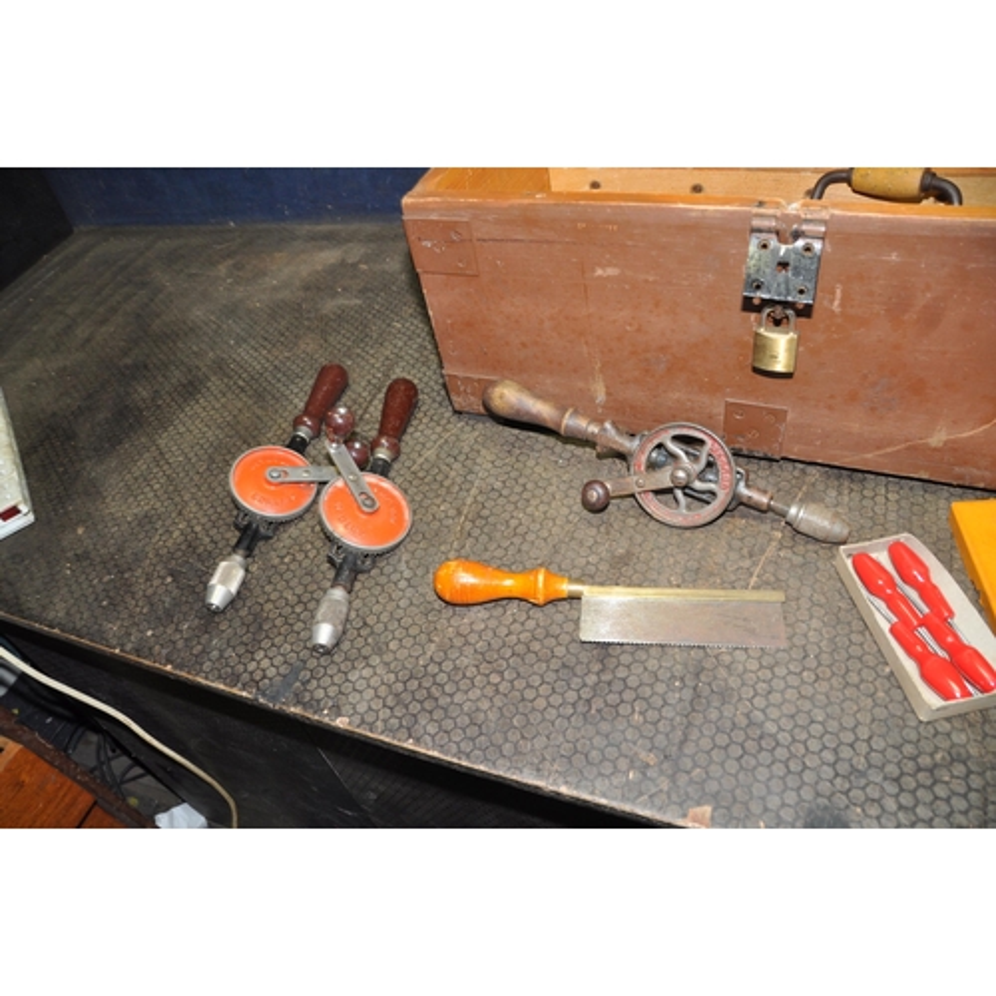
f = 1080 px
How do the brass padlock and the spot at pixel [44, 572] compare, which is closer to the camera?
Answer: brass padlock
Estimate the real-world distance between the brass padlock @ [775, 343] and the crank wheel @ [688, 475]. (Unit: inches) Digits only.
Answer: 4.9
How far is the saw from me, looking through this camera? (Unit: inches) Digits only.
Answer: 33.9
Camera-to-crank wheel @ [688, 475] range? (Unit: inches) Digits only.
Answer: 34.1
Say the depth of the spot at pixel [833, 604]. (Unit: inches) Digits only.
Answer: 33.4
